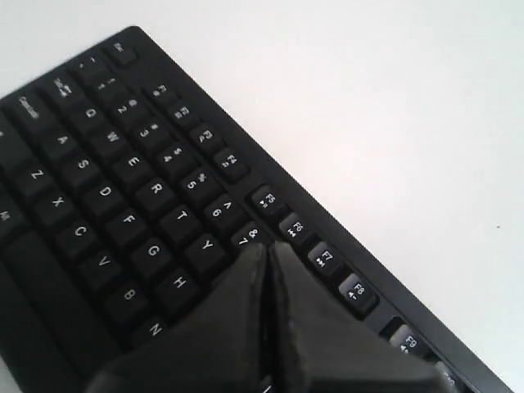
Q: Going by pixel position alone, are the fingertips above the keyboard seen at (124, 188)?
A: no
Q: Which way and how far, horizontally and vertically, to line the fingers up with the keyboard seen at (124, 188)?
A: 6.6 cm to the left; 0.3 cm up
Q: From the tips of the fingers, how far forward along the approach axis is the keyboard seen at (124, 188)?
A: 7.8 cm
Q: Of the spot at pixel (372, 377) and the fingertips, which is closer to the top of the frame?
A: the fingertips
